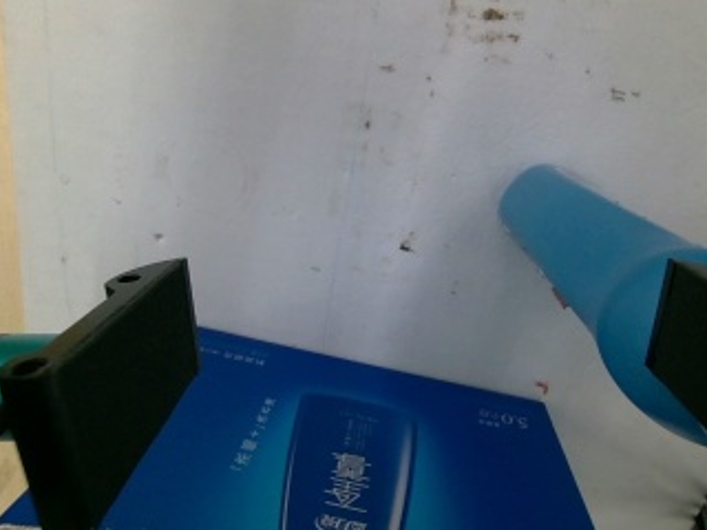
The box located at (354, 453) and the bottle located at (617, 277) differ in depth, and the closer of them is the bottle.
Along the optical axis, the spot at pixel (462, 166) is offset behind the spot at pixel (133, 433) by 20 centimetres.
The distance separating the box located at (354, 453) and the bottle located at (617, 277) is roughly 16 centimetres.
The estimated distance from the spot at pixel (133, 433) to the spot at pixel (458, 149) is 23 centimetres.
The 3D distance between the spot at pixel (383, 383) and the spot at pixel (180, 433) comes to 12 centimetres.
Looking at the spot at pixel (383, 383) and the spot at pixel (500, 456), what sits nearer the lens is the spot at pixel (500, 456).
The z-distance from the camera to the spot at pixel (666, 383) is 9 centimetres.
